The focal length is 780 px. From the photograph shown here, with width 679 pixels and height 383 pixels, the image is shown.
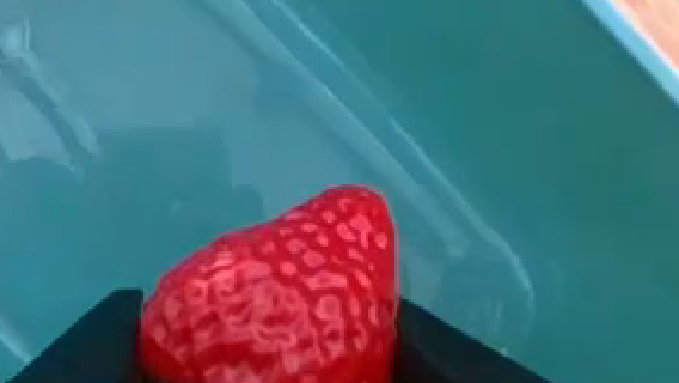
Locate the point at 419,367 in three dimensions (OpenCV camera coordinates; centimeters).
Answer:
(0.8, 2.0, 8.9)

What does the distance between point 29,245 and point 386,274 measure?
76 millimetres

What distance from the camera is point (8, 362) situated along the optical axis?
0.136 meters

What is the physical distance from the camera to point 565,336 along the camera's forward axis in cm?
14.9

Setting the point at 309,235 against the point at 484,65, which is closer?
the point at 309,235

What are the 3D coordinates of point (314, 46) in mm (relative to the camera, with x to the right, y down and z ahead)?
(-5, -27, 149)

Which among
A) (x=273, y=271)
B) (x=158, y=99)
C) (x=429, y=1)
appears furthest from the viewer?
(x=158, y=99)

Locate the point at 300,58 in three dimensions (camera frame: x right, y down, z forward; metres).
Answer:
(-0.008, -0.025, 0.149)

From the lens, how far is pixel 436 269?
0.156 metres

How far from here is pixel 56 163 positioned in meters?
0.138

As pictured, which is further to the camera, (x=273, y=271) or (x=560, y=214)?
(x=560, y=214)

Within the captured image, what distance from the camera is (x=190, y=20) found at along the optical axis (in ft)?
0.474

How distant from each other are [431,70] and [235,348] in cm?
7.3

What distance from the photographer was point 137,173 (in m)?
0.142

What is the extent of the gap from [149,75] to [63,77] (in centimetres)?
1.6

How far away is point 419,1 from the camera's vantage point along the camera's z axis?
124 mm

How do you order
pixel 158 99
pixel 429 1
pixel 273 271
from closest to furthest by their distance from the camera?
pixel 273 271
pixel 429 1
pixel 158 99

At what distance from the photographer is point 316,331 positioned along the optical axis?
0.083m

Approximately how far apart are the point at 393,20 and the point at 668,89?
0.155ft

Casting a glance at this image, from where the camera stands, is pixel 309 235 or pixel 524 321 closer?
pixel 309 235

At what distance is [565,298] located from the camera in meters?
0.149

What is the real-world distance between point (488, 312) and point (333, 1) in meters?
0.067

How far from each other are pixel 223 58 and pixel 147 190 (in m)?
0.029
